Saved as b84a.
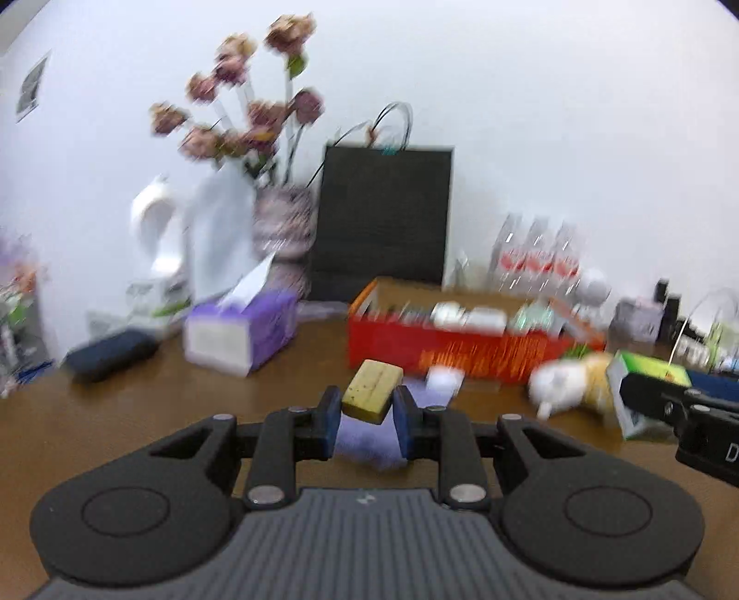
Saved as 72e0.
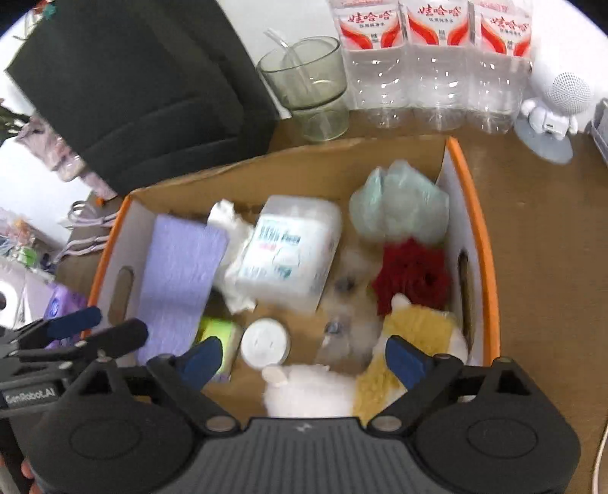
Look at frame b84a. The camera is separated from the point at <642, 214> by 61.1 cm.
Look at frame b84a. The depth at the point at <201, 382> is 35.3 cm.
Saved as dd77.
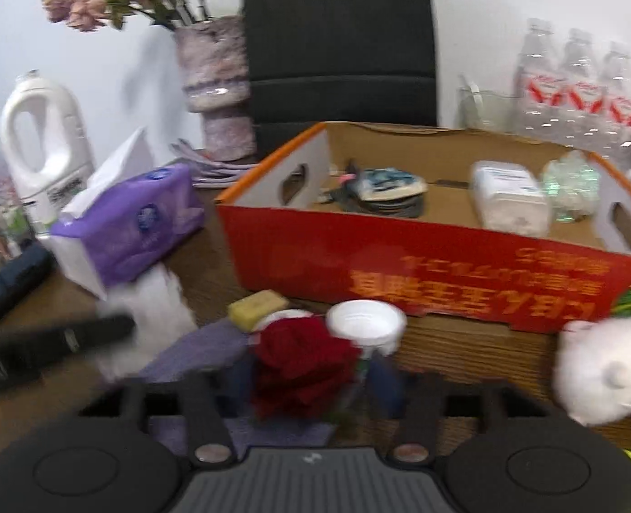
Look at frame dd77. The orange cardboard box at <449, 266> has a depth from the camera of 17.4 cm.
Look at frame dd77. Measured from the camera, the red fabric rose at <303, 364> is 12.8 cm away.
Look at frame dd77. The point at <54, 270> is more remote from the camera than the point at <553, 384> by 17.8 cm.
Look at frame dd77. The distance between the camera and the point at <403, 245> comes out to 17.6 cm.
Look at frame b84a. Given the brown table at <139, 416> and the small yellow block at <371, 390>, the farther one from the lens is the brown table.
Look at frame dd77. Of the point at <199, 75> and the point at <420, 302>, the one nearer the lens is the point at <420, 302>.
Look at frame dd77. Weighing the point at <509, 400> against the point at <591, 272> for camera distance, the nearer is the point at <509, 400>.
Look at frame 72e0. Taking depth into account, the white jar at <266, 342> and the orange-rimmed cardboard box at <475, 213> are 17.7 cm apart.
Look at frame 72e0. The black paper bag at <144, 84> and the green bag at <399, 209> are 25.5 cm apart.
